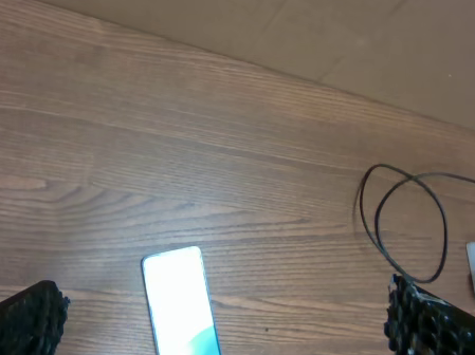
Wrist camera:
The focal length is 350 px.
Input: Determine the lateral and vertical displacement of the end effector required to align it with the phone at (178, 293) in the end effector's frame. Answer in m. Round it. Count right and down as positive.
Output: [-0.06, 0.25]
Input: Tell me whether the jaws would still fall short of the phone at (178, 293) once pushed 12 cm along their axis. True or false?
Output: True
